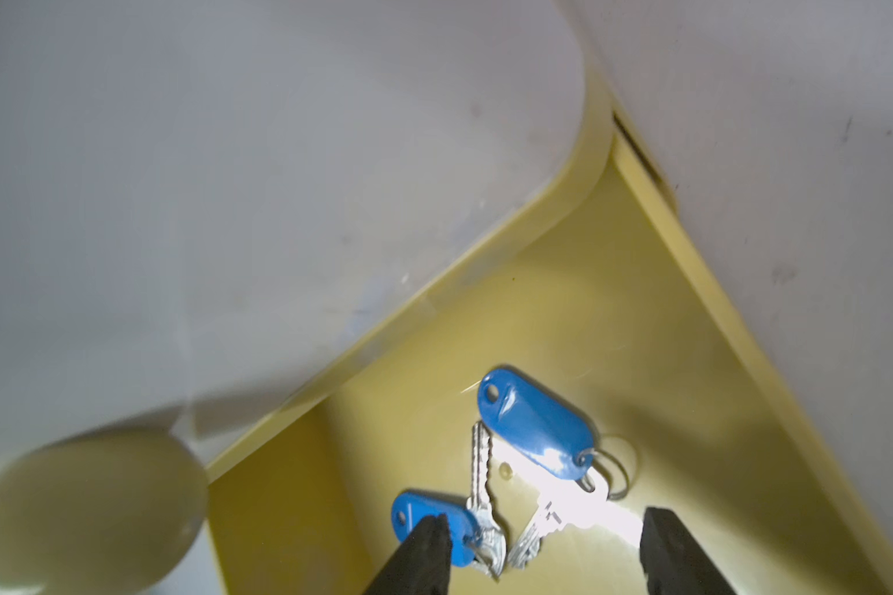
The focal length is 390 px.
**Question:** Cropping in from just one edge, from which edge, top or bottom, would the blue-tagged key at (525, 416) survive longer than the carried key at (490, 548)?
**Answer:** Bottom

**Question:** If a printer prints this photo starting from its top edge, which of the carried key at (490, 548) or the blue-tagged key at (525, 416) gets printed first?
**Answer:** The blue-tagged key

